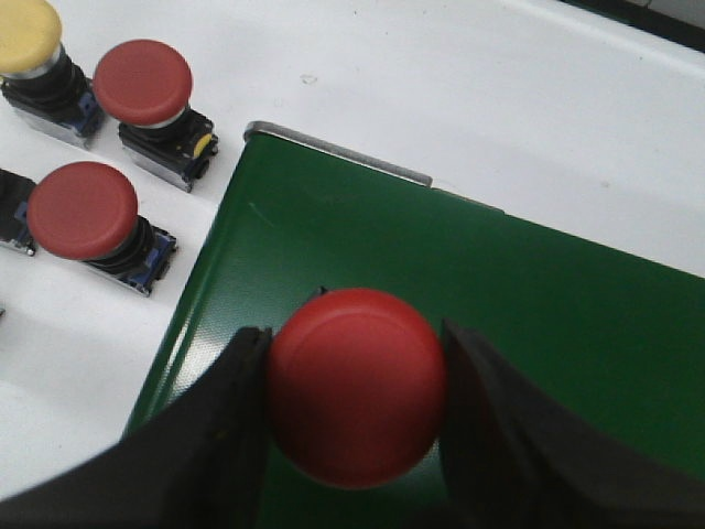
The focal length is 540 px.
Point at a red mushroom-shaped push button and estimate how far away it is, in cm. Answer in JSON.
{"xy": [358, 386], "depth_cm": 11.0}
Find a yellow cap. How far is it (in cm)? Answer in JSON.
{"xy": [32, 38], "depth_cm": 21.8}
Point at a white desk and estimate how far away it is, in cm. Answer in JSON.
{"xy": [463, 99], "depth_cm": 32.2}
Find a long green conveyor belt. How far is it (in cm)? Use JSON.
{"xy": [529, 310], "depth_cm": 21.4}
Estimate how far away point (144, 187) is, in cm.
28.1
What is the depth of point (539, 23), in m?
0.346
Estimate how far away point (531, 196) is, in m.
0.307
